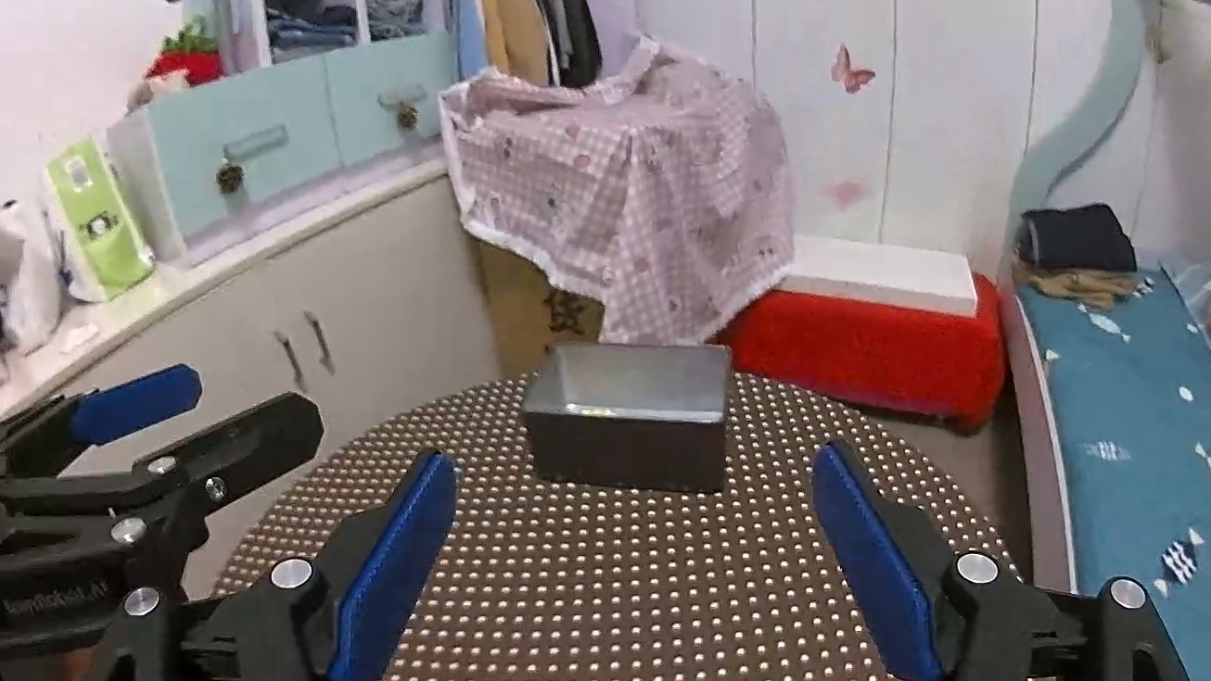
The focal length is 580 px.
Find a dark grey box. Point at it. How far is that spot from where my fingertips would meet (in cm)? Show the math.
Where the fingertips would meet: pixel (632, 471), depth ≈ 12.9 cm
Dark grey box: pixel (609, 413), depth ≈ 38.6 cm
Ahead = object depth − fingertip depth = 38.6 − 12.9 = 25.7 cm
Right of the fingertips ≈ -1.3 cm
Down from the fingertips ≈ 3.1 cm
Total distance = √(ahead² + right² + down²) = √(25.7² + (-1.3)² + 3.1²) = 25.9 cm
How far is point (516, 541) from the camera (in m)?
0.373
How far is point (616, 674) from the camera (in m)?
0.278
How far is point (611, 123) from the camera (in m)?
1.041
